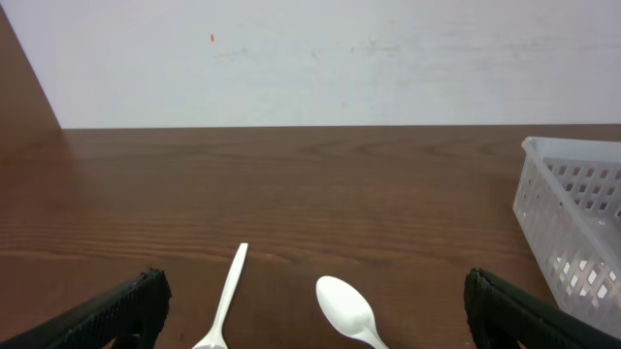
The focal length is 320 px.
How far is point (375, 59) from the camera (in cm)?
54.3
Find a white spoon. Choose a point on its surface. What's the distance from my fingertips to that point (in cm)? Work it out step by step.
Where the fingertips would meet: pixel (309, 286), depth ~ 9.5 cm
White spoon: pixel (347, 311), depth ~ 26.8 cm
Forward = object depth - fingertip depth = 26.8 - 9.5 = 17.3 cm
Right of the fingertips ~ 3.1 cm
Down from the fingertips ~ 8.3 cm
Distance = sqrt(forward**2 + right**2 + down**2) = sqrt(17.3**2 + 3.1**2 + 8.3**2) = 19.4 cm
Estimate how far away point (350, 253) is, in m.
0.336
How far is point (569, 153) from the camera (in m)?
0.341
